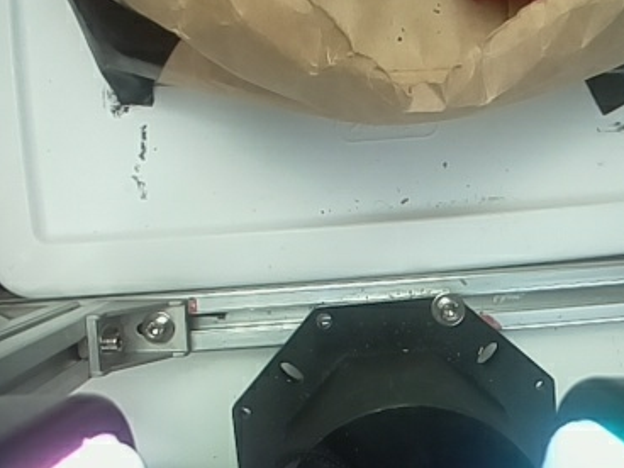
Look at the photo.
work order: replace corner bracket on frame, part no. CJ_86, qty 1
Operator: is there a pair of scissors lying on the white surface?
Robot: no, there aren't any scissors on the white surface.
Operator: What's the z-distance of the aluminium rail seen at (267, 302) from the camera in metres? Just the number.
Robot: 0.310
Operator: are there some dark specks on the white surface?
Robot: yes, a few small dark specks and smudges are scattered on it.
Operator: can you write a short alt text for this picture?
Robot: a crinkled brown paper item held with black tape on a white surface, above a metal rail and a black angular mount.
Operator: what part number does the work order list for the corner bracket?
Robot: CJ_86
